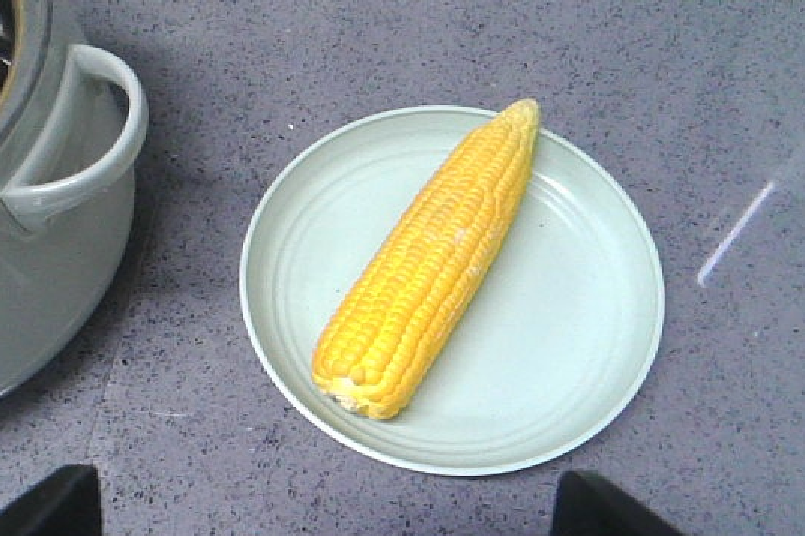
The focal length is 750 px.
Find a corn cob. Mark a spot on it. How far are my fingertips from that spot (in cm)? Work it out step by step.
Where the fingertips would meet: at (334, 524), depth ≈ 12.0 cm
Corn cob: at (379, 346), depth ≈ 30.8 cm
Forward = object depth - fingertip depth = 30.8 - 12.0 = 18.8 cm
Right of the fingertips ≈ 1.9 cm
Down from the fingertips ≈ -2.6 cm
Straight-line distance = sqrt(forward^2 + right^2 + down^2) = sqrt(18.8^2 + 1.9^2 + (-2.6)^2) = 19.1 cm
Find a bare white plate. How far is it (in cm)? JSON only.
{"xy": [548, 353], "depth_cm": 35.1}
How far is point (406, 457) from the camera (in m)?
0.32
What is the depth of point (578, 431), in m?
0.32
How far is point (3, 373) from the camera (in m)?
0.31
